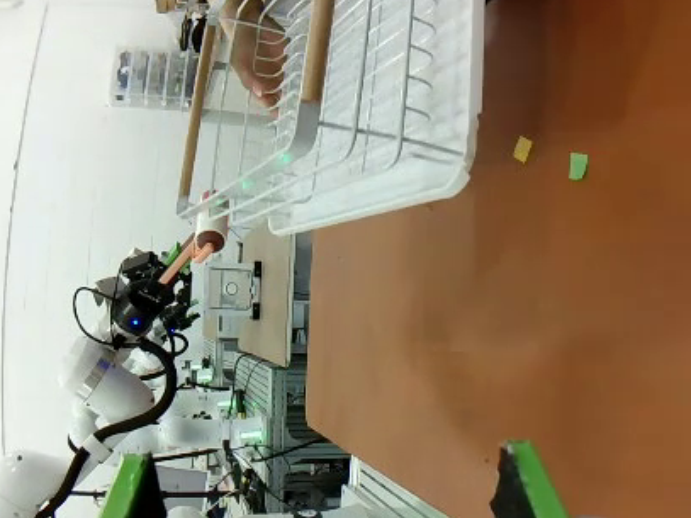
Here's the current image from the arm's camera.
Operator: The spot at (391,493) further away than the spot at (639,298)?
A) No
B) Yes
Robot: B
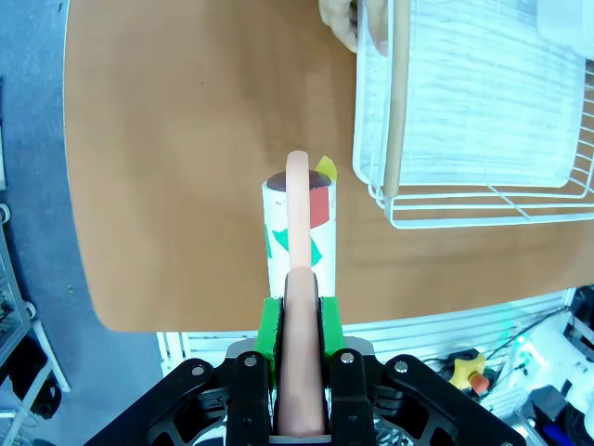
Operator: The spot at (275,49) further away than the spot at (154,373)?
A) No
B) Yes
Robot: A
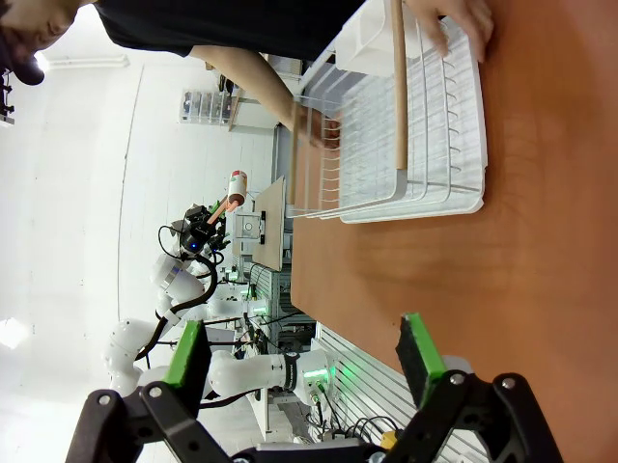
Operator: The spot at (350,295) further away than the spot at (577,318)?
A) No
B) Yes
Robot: B
